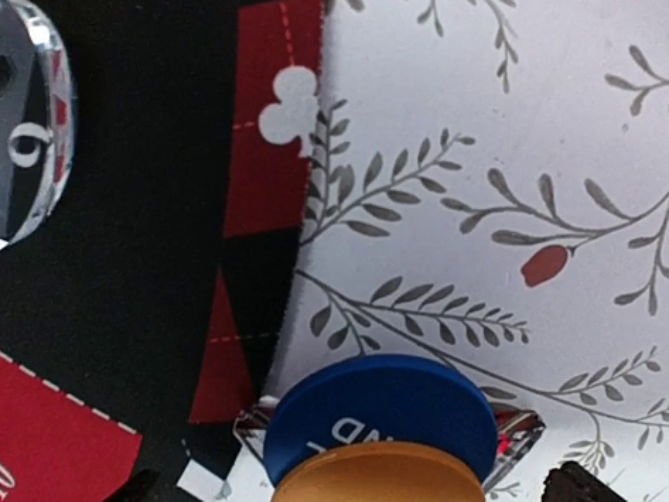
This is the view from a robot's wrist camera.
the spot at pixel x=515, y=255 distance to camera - 9 centimeters
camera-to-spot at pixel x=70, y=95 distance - 8 centimeters
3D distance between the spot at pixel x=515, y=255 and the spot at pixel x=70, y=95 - 9 centimeters
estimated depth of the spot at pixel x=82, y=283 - 10 centimeters
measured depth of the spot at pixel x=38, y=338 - 10 centimeters
